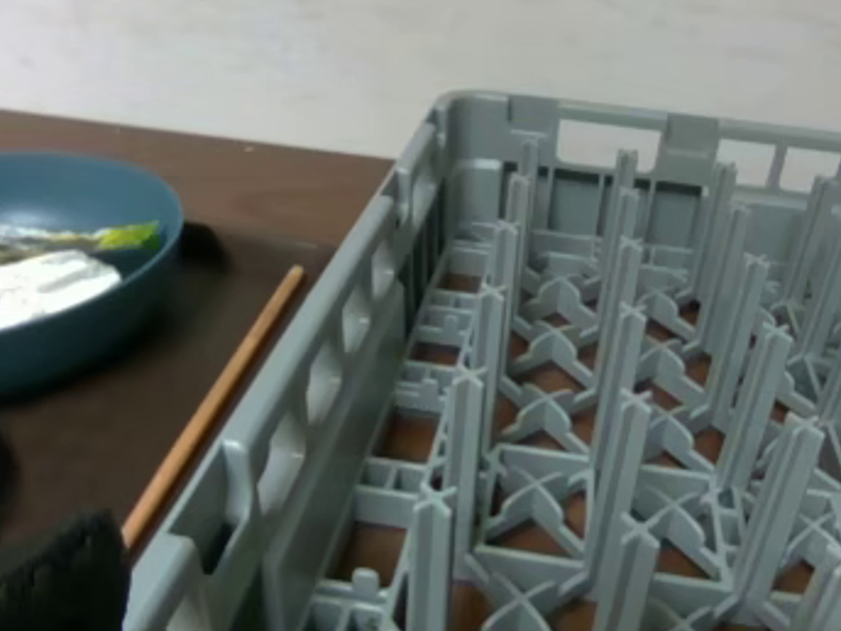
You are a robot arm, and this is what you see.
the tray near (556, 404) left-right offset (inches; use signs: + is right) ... +0.9
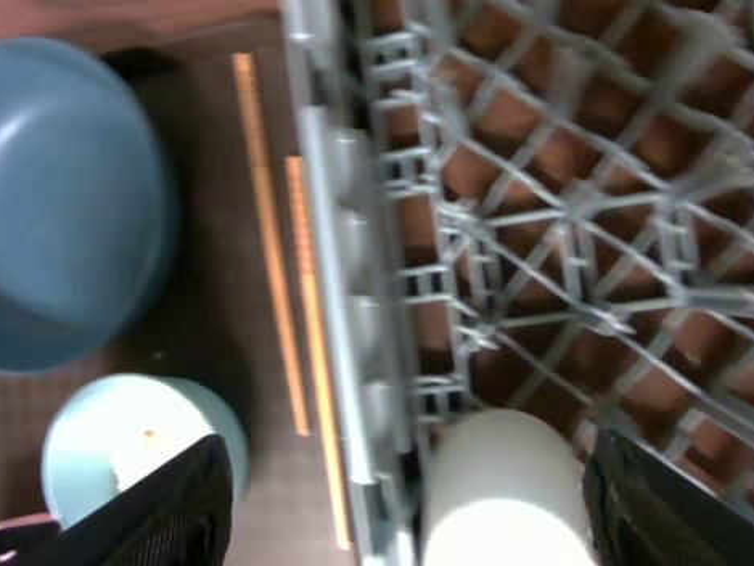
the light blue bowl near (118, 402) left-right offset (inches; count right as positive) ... -7.2
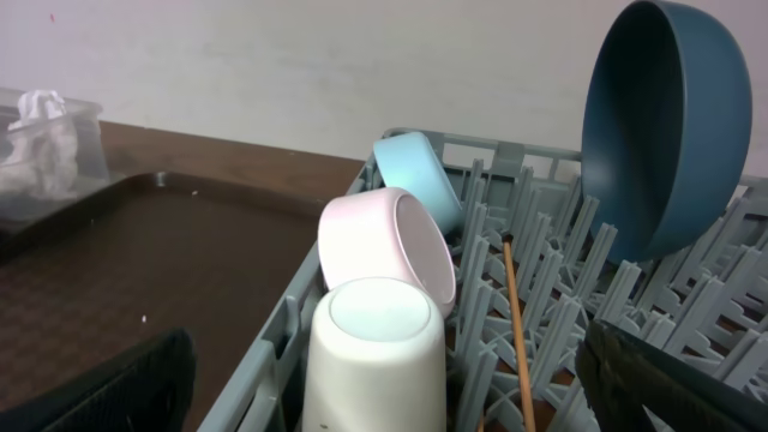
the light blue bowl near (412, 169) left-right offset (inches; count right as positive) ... +1.0
